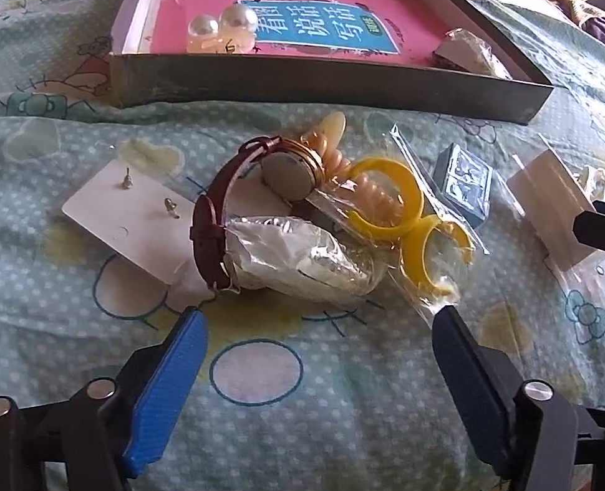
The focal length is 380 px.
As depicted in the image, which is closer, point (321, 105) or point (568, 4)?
point (321, 105)

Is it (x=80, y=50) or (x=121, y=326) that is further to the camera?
(x=80, y=50)

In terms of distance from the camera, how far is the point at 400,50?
27.5 cm

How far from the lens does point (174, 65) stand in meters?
0.162

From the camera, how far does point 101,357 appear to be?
0.420 ft

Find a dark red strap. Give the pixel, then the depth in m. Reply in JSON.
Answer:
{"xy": [207, 235], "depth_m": 0.139}

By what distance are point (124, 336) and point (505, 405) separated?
0.423 feet

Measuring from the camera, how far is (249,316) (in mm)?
153

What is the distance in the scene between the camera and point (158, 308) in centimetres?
14.4

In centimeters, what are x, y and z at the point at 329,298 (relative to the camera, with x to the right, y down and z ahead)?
(1.0, 2.1, 14.8)

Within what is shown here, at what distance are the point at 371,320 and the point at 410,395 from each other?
0.038 m

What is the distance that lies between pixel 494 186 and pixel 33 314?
0.256m

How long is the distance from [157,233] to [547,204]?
217 millimetres

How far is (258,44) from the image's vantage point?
0.776 feet

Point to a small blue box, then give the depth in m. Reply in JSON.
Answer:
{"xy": [464, 185], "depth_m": 0.182}

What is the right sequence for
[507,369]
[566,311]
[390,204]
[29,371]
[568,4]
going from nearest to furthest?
[507,369] → [29,371] → [390,204] → [566,311] → [568,4]

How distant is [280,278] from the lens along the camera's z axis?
12.9 centimetres

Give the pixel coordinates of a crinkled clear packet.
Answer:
(300,257)

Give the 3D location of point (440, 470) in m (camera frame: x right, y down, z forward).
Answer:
(0.059, 0.100, 0.140)

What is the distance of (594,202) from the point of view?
18.9cm
